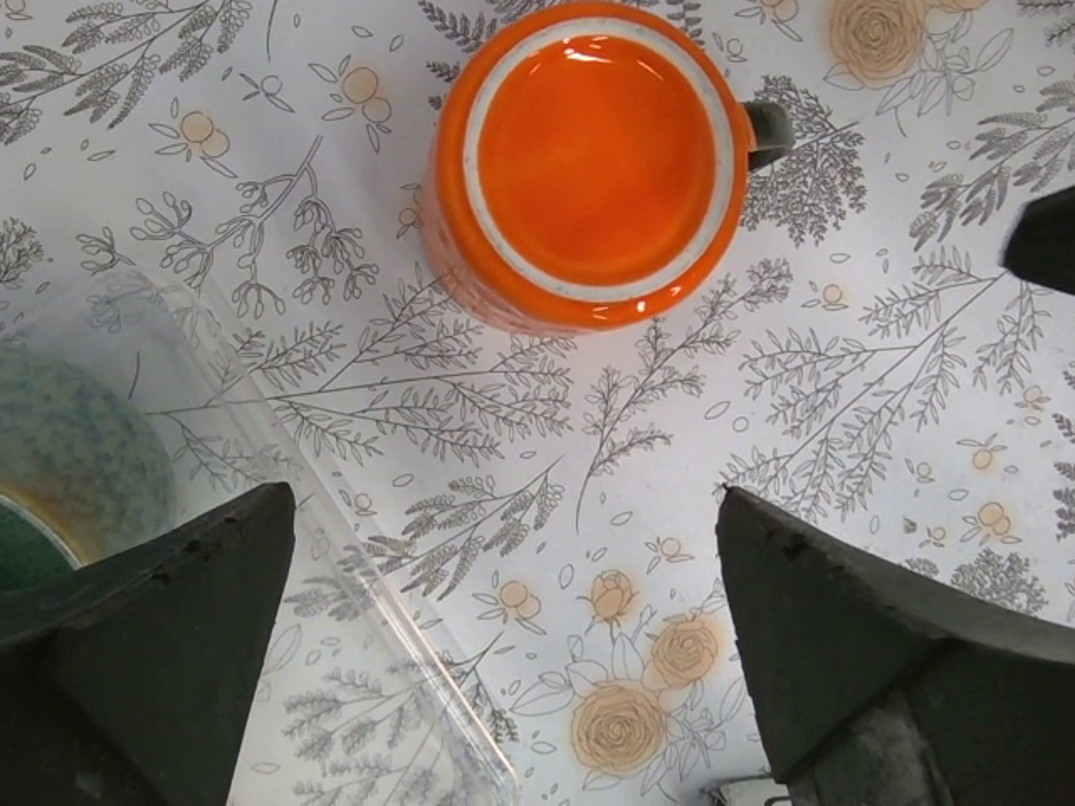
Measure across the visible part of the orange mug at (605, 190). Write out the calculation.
Real size ≈ 8.0 cm
Opposite edges: (448, 92), (717, 261)
Size in the image = √((717 - 448)² + (261 - 92)²) = 318 px
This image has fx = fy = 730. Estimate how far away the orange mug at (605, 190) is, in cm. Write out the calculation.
Distance = focal length · real size / size in the image = 730 · 8.0 / 318 = 18.4 cm
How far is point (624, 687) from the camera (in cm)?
28.8
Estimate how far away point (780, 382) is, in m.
0.28
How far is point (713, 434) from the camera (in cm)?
28.1
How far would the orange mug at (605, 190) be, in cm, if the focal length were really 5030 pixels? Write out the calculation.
Distance = focal length · real size / size in the image = 5030 · 8.0 / 318 = 126.5 cm
